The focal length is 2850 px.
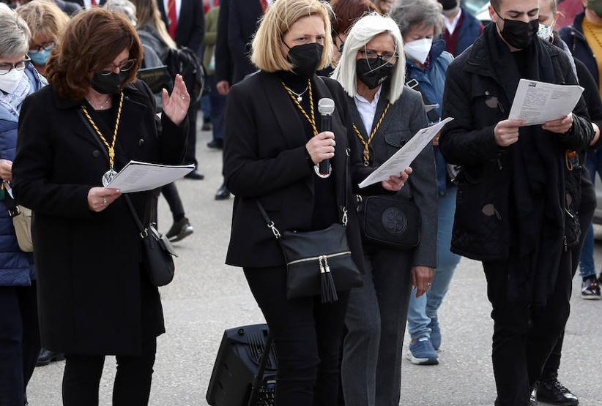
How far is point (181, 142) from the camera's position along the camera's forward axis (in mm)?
10638

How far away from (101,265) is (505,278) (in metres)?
1.99

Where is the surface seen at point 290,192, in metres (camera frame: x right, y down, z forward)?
(-0.04, -0.04, 10.52)

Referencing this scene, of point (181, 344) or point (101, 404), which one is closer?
point (101, 404)

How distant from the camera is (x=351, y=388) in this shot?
1161 cm

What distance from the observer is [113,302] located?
10539 millimetres

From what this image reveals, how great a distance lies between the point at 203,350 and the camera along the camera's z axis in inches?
633

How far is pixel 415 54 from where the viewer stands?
1392 cm

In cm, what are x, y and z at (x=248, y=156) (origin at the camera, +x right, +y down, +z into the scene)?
(-19, -17, 1056)

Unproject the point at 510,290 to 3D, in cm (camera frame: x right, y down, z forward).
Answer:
(86, 36, 1169)

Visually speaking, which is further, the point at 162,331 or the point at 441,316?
the point at 441,316

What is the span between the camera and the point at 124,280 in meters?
10.6

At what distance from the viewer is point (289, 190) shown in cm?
1052

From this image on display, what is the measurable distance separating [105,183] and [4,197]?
2.09 meters

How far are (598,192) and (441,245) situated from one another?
567 cm

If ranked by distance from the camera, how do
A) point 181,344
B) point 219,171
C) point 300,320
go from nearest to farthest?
point 300,320 < point 181,344 < point 219,171

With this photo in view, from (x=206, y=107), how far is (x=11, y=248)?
24052mm

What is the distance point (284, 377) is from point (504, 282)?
144cm

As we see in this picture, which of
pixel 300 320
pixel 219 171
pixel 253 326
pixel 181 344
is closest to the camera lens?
pixel 300 320

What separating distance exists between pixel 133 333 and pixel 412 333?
5019mm

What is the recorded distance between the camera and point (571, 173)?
12.0 meters

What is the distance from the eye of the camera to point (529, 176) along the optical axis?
11546mm

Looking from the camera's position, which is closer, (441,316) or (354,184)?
(354,184)
